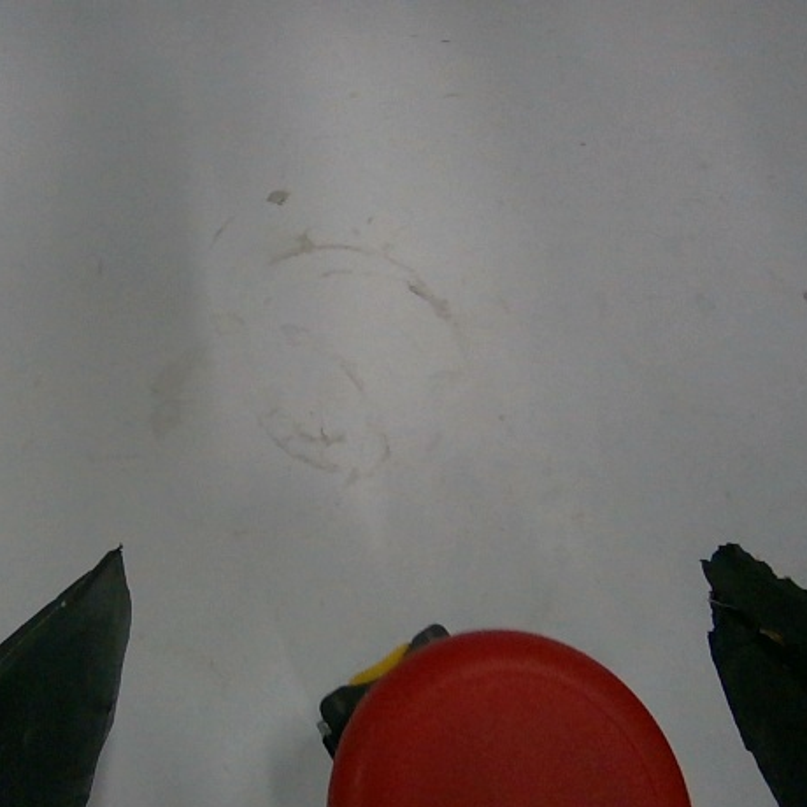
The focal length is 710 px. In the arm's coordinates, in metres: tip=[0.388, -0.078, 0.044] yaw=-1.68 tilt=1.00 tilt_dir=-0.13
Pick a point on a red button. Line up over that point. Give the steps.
Red button: at (509, 746)
Where the gripper would land: (395, 654)
Gap right in the image ~ 0.007 m
Gap up in the image ~ -0.021 m
Image right, in the arm's axes = (cos(yaw), sin(yaw)) = (cos(-1.68), sin(-1.68)) = (-0.109, -0.994)
Image up, in the arm's axes = (-sin(yaw), cos(yaw)) = (0.994, -0.109)
Move = gap right * image right + gap up * image up = 0.007 * (-0.109, -0.994) + (-0.021) * (0.994, -0.109) = (-0.022, -0.005) m
Goal = tip + move = (0.388, -0.078) + (-0.022, -0.005) = (0.366, -0.083) m
Distance to move = sqrt((-0.022)**2 + (-0.005)**2) = 0.023 m
Lined up already (within 0.02 m)? 0.023 >= 0.02, so no
